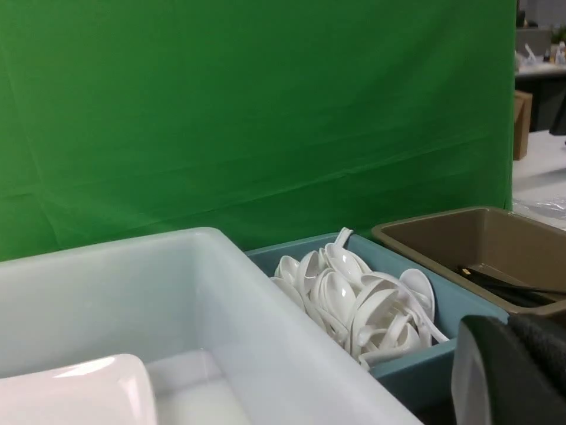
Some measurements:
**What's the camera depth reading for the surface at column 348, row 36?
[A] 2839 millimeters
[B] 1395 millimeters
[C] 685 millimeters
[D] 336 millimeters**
[C]

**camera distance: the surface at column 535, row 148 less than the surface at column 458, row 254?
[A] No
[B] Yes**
[A]

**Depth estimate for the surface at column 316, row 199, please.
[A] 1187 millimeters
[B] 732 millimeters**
[B]

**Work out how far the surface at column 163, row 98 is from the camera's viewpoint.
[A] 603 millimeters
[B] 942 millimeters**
[A]

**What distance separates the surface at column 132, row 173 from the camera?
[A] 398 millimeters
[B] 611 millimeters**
[B]

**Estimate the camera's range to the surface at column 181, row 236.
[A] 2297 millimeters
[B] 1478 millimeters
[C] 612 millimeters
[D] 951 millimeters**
[C]

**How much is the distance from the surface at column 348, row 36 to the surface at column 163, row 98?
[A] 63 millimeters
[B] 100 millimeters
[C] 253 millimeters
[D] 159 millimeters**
[C]

